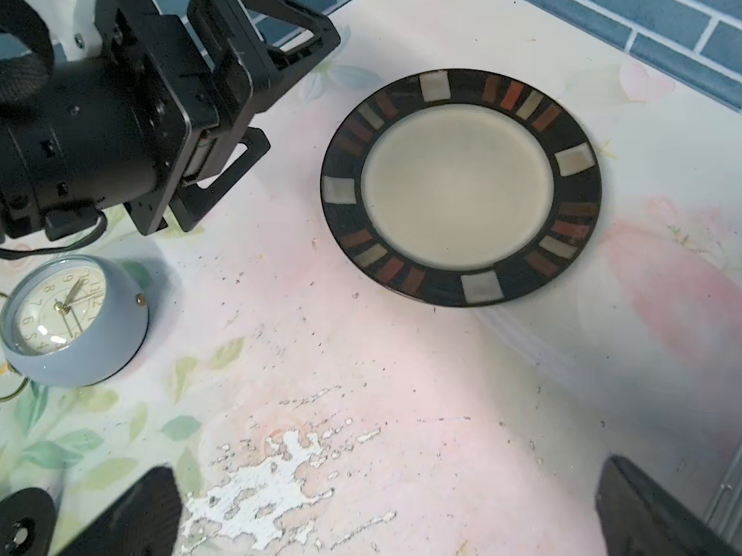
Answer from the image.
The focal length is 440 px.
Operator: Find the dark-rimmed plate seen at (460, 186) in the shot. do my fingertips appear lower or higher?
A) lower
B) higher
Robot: A) lower
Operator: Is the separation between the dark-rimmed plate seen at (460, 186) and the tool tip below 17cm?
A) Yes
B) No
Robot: B) No
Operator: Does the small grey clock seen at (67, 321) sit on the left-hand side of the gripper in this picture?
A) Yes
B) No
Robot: A) Yes
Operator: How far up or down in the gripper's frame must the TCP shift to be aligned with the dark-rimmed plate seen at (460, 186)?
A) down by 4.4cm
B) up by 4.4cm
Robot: A) down by 4.4cm
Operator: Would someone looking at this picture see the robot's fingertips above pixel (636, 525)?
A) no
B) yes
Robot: B) yes
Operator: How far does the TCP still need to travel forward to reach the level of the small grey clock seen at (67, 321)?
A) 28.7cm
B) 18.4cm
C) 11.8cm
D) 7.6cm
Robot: B) 18.4cm
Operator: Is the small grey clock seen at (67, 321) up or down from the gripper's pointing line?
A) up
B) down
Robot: B) down
